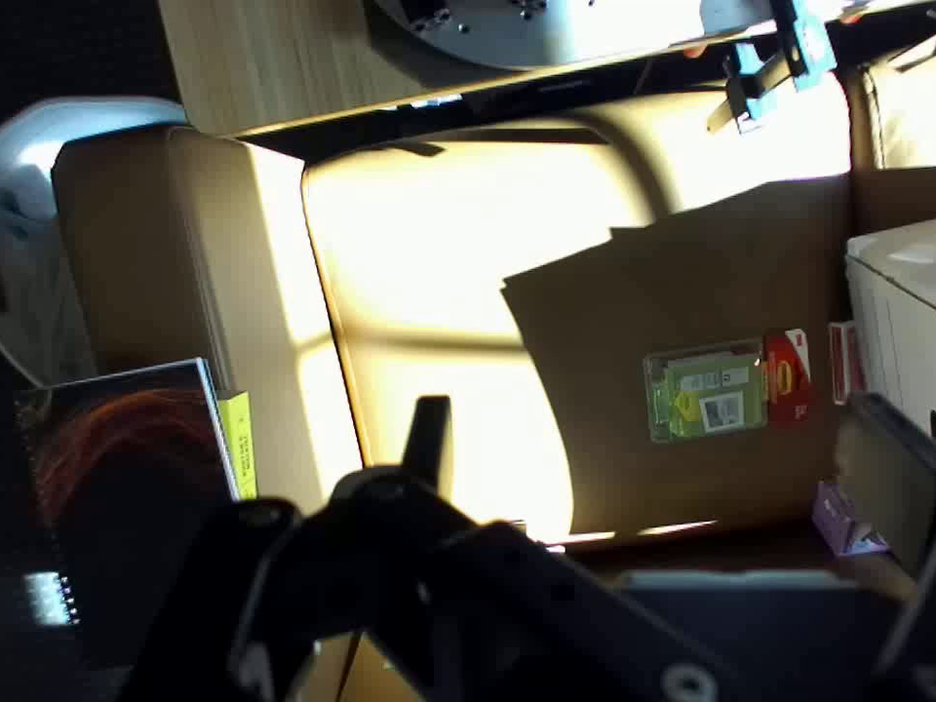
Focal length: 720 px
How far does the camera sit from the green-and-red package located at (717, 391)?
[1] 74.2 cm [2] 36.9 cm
1
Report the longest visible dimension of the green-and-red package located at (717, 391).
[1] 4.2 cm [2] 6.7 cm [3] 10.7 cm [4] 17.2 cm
4
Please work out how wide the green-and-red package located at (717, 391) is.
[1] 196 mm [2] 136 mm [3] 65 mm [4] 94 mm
4
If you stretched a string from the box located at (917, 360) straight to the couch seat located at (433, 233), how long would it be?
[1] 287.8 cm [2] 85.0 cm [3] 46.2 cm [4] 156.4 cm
3
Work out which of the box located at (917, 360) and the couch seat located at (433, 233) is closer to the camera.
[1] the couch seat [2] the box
2
